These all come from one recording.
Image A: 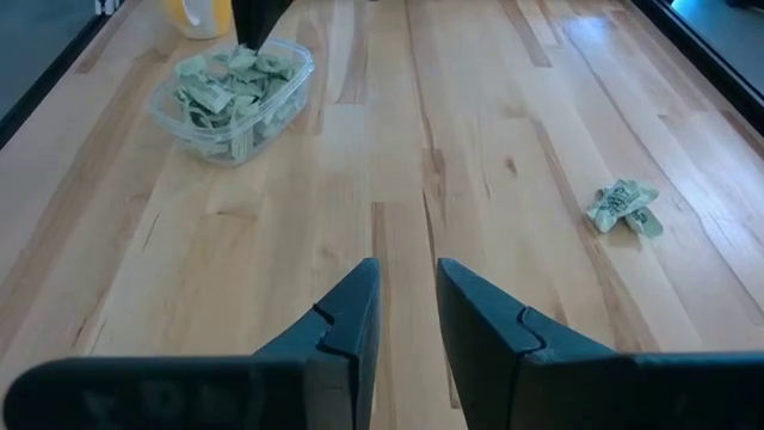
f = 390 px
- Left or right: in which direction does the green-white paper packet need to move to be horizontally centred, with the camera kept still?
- Left
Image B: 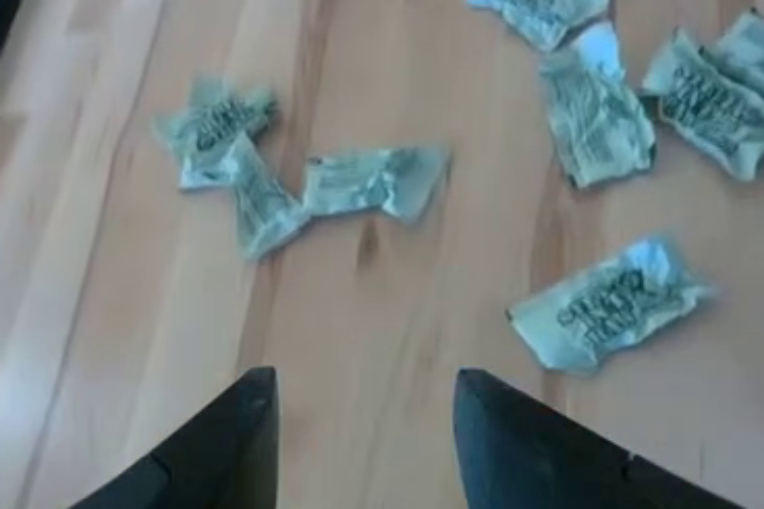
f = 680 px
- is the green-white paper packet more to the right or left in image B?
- Right
